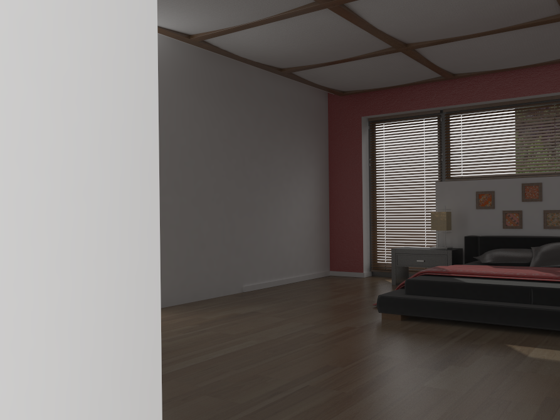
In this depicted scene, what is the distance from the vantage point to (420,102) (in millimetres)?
6847

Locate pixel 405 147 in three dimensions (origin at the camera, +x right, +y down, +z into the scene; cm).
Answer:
(160, -80, 714)

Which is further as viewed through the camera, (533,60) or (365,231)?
(365,231)

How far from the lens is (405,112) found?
703 cm

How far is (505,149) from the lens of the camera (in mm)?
6519

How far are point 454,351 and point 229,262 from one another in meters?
2.94

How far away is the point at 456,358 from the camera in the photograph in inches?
126

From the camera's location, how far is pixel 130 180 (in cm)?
56

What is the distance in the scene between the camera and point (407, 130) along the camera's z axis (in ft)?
23.4

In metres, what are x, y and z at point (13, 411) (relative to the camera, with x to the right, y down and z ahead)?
(-0.22, 0.17, 0.45)

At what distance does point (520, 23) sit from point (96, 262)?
486 cm

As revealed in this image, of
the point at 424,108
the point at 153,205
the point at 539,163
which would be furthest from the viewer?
the point at 424,108

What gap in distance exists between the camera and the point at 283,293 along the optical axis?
233 inches

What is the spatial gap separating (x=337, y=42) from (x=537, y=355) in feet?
9.86

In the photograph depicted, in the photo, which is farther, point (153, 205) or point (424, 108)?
point (424, 108)

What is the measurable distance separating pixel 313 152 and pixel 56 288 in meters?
6.85

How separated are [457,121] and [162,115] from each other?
366cm

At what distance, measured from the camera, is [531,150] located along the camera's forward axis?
6359 millimetres

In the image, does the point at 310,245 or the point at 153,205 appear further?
the point at 310,245

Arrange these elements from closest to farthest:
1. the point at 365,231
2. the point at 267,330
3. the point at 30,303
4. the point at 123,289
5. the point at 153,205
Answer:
1. the point at 30,303
2. the point at 123,289
3. the point at 153,205
4. the point at 267,330
5. the point at 365,231

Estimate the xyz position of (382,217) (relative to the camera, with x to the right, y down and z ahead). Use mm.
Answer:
(1341, 103, 7331)

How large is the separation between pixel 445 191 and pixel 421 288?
2510 millimetres

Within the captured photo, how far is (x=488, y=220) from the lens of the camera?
248 inches
